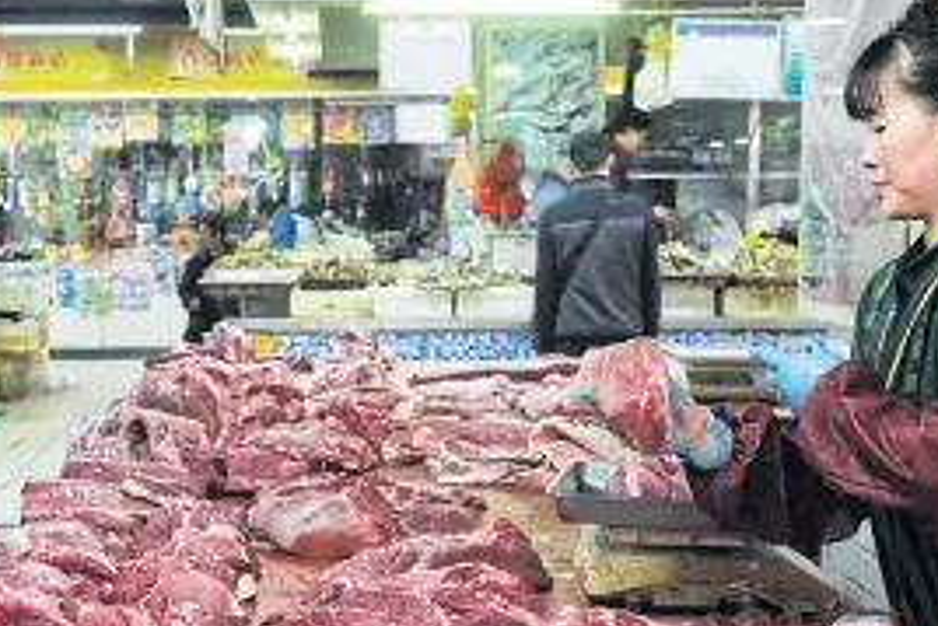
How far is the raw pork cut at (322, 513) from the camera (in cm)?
447.7
